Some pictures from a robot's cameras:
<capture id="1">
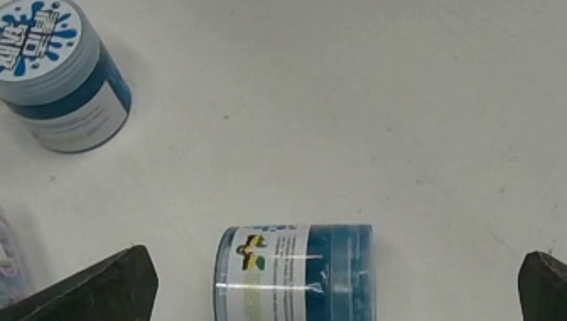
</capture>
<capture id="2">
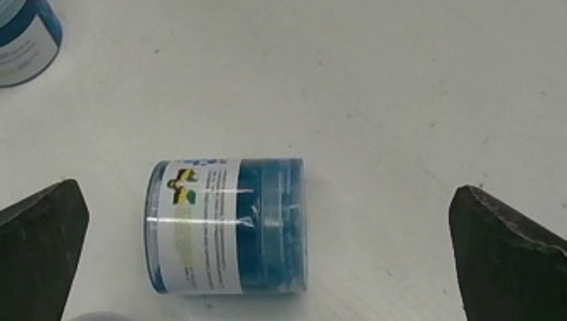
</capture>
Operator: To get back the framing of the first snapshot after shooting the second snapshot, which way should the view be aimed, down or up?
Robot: up
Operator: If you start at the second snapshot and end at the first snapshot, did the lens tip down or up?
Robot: up
